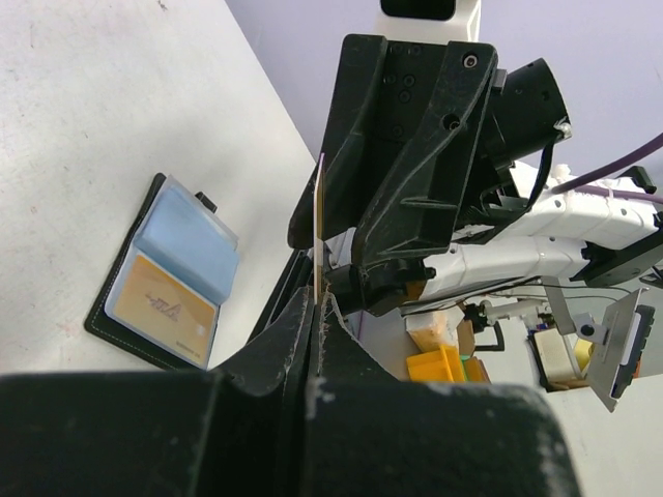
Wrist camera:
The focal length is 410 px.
To look directly at the card holder @ <182, 245>, should a person facing the camera head-on turn left or right?
right
Which direction in the camera image, left or right, would you advise sending the gripper so it ends up nearer the gold card @ <155, 304>?
left
Which side border of the image, left or right, has more space between it and the card holder @ <182, 245>?
right
